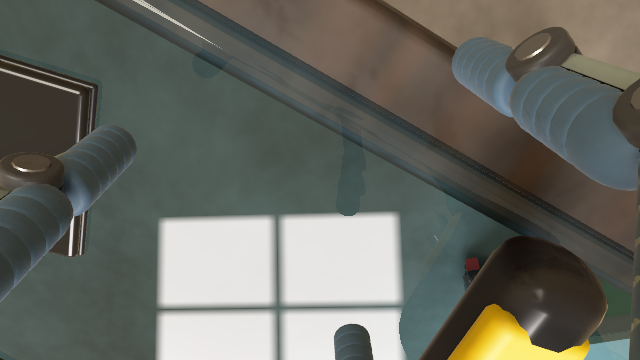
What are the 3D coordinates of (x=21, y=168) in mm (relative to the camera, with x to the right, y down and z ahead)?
(-74, -3, 112)

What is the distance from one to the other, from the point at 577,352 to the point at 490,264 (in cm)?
5.3

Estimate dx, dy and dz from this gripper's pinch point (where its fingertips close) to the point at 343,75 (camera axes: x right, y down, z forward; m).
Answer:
(0.014, -0.059, 0.063)

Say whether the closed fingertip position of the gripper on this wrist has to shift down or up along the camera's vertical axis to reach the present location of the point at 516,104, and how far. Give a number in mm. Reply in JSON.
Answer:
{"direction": "up", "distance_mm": 23}

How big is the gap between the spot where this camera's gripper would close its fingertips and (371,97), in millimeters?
89

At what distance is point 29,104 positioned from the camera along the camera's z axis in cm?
20.2

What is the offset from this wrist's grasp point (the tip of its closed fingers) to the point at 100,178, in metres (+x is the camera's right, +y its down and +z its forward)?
(-0.061, -0.006, -0.037)

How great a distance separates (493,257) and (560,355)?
0.051 m

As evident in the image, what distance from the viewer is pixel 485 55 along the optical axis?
12.3 cm

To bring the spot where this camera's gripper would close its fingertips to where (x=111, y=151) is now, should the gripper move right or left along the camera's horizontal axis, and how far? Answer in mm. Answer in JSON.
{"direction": "left", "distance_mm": 62}

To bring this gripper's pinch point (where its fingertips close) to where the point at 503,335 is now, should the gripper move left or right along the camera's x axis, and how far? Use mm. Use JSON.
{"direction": "right", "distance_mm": 85}

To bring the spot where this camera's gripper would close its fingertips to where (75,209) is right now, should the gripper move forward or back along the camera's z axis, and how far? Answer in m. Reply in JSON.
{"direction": "back", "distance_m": 0.043}

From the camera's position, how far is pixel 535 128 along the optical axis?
0.307 feet

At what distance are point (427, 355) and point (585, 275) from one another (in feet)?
0.317

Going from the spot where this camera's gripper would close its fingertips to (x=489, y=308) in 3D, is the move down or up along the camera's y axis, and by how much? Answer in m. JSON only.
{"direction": "down", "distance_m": 0.055}

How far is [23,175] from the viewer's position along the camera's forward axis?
0.110m

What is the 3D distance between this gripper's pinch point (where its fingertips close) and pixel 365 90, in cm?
8.8

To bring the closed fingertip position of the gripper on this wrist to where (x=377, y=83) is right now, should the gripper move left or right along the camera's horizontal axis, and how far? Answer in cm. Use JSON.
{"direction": "right", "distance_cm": 3.2}

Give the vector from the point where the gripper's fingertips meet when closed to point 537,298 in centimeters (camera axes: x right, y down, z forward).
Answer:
(9.7, 4.6, 2.9)

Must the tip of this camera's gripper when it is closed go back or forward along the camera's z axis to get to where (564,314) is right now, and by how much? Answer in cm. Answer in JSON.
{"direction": "forward", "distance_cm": 2.8}
